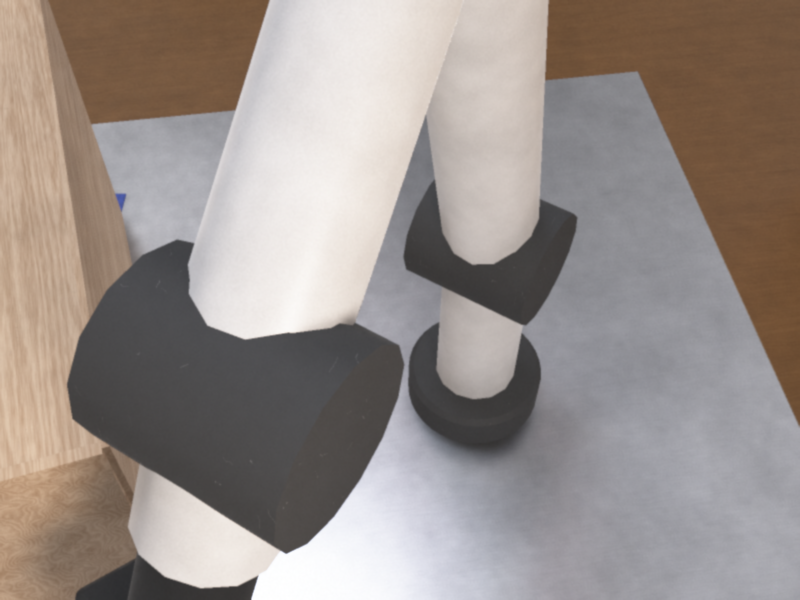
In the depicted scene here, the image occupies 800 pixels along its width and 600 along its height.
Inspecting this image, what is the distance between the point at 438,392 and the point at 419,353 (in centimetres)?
3.9

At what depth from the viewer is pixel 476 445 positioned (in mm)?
741

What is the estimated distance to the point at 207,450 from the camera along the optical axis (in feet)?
0.97

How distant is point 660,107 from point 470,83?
1.55 meters

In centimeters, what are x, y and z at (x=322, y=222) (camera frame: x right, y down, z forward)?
(-2.5, -2.5, 29.9)

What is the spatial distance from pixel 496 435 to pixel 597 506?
92 millimetres

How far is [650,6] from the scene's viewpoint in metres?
2.07

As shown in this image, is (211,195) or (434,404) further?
(434,404)

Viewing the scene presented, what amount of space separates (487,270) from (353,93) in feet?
1.00

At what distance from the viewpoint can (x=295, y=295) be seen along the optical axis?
0.30 metres

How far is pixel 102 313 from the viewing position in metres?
0.31

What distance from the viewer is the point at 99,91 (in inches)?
74.52

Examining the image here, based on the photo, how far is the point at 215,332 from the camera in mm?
303

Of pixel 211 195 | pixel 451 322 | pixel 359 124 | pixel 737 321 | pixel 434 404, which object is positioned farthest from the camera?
pixel 737 321

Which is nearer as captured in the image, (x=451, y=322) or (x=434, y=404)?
(x=451, y=322)

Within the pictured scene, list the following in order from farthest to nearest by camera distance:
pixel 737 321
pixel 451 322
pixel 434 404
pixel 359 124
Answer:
pixel 737 321
pixel 434 404
pixel 451 322
pixel 359 124

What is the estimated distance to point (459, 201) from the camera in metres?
0.53

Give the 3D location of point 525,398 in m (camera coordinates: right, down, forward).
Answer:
(0.097, 0.076, 0.726)

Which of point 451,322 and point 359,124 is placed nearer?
point 359,124

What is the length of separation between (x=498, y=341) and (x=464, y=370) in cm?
4.6

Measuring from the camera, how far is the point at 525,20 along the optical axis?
0.40 m

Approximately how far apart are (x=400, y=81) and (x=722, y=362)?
0.57 metres

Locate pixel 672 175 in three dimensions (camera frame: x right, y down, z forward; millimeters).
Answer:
(266, -121, 918)
